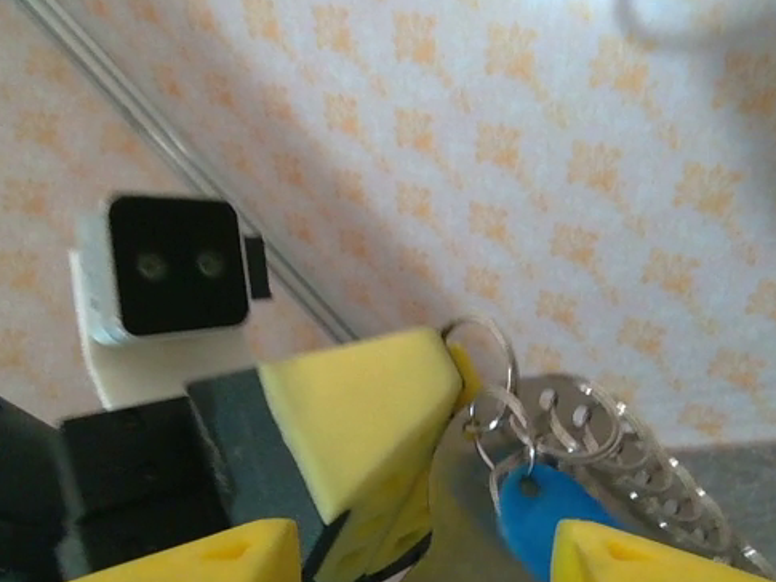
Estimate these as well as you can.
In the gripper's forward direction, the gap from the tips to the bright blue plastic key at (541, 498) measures 0.7 inches.
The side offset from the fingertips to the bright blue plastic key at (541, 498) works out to 0.8 inches to the right.
